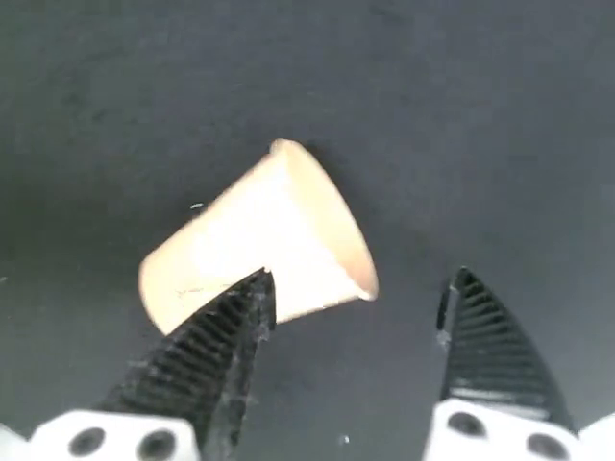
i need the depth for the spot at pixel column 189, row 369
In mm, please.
91 millimeters

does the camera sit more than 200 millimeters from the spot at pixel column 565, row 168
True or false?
true

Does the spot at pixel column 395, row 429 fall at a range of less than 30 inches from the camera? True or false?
true

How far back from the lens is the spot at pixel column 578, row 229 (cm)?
26.6 centimeters

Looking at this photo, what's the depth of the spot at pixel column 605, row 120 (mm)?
233 millimeters

